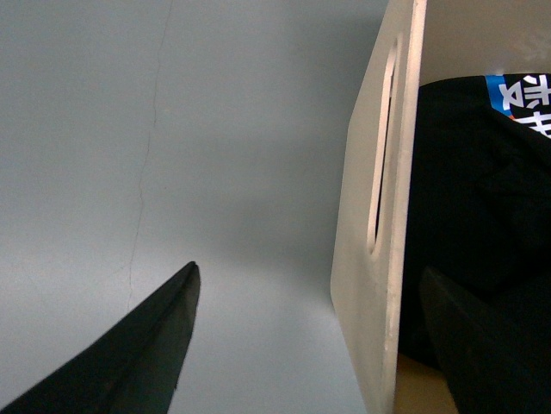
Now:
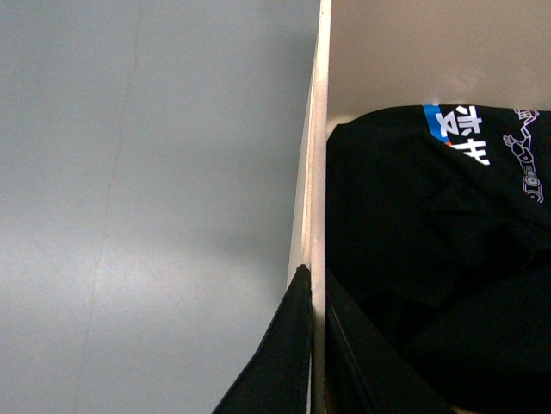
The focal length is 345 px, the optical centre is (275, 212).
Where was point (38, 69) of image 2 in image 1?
[37, 116]
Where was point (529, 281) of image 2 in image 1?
out of view
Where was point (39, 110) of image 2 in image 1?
[40, 163]
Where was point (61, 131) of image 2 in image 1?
[65, 186]
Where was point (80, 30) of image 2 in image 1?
[81, 69]
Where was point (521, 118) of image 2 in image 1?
out of view
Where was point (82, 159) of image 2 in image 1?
[89, 217]
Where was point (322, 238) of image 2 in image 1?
moved
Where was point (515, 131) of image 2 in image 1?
out of view
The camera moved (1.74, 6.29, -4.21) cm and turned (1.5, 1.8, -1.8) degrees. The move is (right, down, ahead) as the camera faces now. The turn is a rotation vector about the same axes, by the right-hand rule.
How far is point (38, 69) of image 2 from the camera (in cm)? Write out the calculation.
Match in image 1: (37, 116)
Lens distortion: small
Without the rotation = (37, 116) rotated by (-1.5, -1.8, 1.8) degrees = (26, 116)
Parallax in y = 116 - 69 = 47 px
Pixels from centre = 116 - 212 = -96 px
Depth = (focal length * move down - pixels from centre * move ahead) / parallax = (345 * 6.29 - (-96) * (-4.21)) / 47 = (2170.05 - 404.16) / 47 = 1765.89 / 47 = 37.6 cm
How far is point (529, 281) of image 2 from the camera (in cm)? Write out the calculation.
Match in image 1: out of view, so can't triangulate
Depth by eye ≈ 24.9 cm
